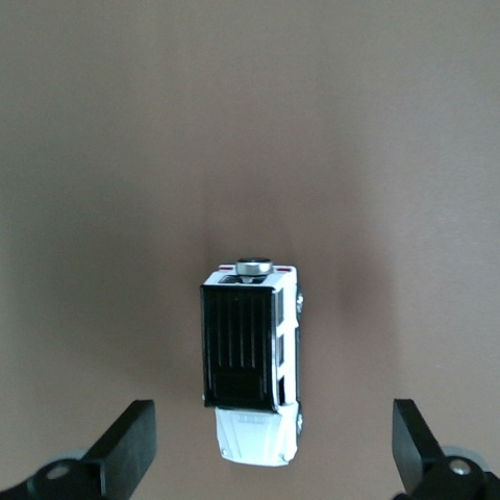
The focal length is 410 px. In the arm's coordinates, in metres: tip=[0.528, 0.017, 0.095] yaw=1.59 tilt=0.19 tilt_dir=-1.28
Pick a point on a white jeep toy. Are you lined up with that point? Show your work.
White jeep toy: pixel (250, 361)
Where the gripper would land: (312, 329)
Error right in the picture ~ -0.026 m
Error up in the picture ~ -0.003 m
Picture right, in the arm's axes = (cos(yaw), sin(yaw)) = (cos(1.59), sin(1.59)) = (-0.019, 1.000)
Picture up, in the arm's axes = (-sin(yaw), cos(yaw)) = (-1.000, -0.019)
Move = error right * picture right + error up * picture up = -0.026 * (-0.019, 1.000) + (-0.003) * (-1.000, -0.019) = (0.003, -0.026) m
Goal = tip + move = (0.528, 0.017) + (0.003, -0.026) = (0.531, -0.009) m
Length of the move = sqrt(0.003**2 + (-0.026)**2) = 0.026 m
Lined up (within 0.02 m)? 0.026 >= 0.02, so no
